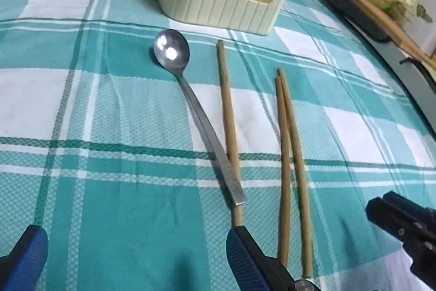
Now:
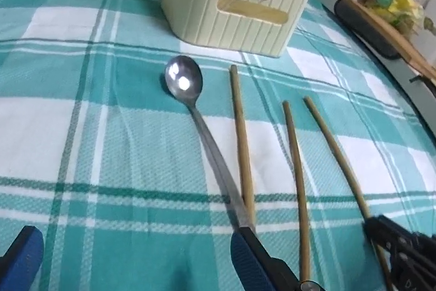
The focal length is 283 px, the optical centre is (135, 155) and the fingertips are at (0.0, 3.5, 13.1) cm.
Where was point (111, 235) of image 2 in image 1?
[101, 185]
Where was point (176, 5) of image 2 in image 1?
out of view
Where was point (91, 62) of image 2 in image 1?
[84, 37]
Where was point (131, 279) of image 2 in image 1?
[119, 226]
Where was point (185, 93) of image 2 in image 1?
[173, 62]
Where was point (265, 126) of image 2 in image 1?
[250, 93]
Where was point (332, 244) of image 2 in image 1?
[319, 203]
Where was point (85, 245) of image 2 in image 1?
[76, 194]
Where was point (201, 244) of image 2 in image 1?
[187, 195]
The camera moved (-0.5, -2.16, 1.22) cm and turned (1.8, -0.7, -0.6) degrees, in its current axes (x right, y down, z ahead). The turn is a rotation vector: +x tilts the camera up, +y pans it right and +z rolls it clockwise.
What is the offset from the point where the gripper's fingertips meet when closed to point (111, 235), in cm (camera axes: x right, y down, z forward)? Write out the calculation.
Same point in image 1: (101, 185)
Lens distortion: small
Without the rotation = (101, 185) rotated by (-1.8, 0.7, 0.6) degrees = (104, 194)
Disparity in y = 194 - 235 = -41 px
Pixels from centre = 194 - 155 = 39 px
Depth = (focal length · move down - pixels from centre · move ahead) / disparity = (283 · (-2.16) - 39 · 1.22) / (-41) = (-611.28 - 47.58) / (-41) = -658.86 / (-41) = 16.1 cm
Right of the camera ≈ -1.4 cm
Down from the camera ≈ 4.7 cm
Offset = (right, down, depth) - fingertips = (-1.4, 4.7, 16.1) - (0.0, 3.5, 13.1) = (-1.4, 1.2, 3.0) cm
Between the fingers? no
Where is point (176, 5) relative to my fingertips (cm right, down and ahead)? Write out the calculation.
Same point in image 1: out of view, so can't triangulate
Depth by eye ≈ 28.8 cm
Right of the camera ≈ 4.7 cm
Down from the camera ≈ -17.0 cm
Offset = (right, down, depth) - fingertips = (4.7, -17.0, 28.8) - (0.0, 3.5, 13.1) = (4.7, -20.5, 15.7) cm
Between the fingers? no
